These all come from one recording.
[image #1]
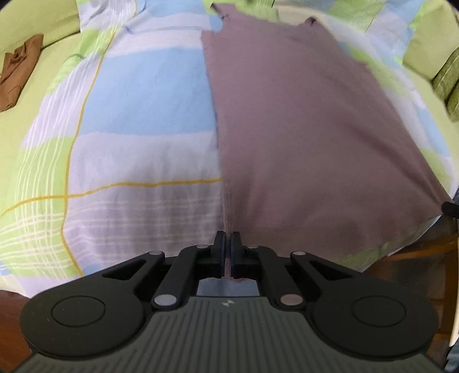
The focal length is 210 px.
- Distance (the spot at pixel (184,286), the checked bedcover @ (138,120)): 6.0 inches
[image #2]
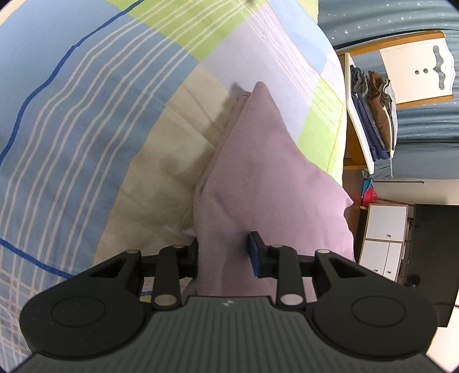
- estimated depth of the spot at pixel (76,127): 3.3 inches
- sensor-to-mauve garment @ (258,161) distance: 6.2 inches
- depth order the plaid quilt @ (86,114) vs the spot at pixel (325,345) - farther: the plaid quilt @ (86,114)
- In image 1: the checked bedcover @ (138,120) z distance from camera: 6.6 inches
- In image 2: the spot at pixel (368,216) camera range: 78.6 inches
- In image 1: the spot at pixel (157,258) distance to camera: 3.5 inches
